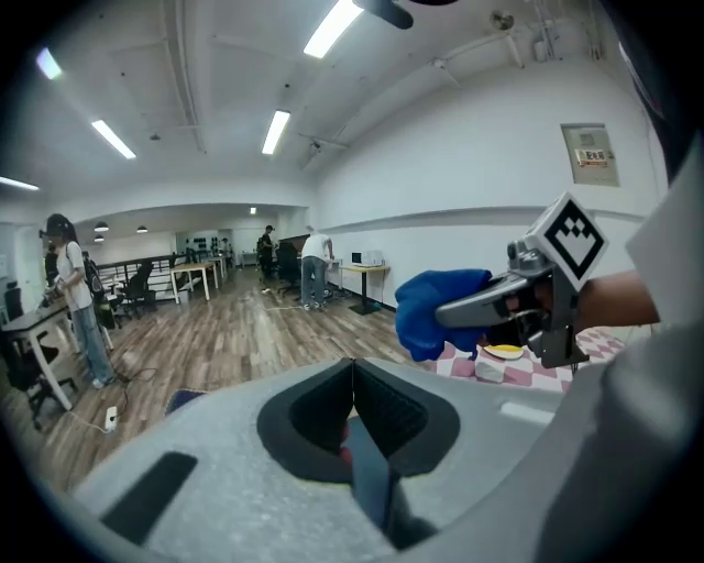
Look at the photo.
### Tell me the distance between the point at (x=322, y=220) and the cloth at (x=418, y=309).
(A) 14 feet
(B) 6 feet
A

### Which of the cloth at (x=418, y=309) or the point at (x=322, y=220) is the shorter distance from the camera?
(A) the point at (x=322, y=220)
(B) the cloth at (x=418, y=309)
B

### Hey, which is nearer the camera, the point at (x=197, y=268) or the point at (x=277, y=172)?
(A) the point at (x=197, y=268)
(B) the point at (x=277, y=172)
A

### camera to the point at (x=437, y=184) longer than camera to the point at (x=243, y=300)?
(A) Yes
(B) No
B

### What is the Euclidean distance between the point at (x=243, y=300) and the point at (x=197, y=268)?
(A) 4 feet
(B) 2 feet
A

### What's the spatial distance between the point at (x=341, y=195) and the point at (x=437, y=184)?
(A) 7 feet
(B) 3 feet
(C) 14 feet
A

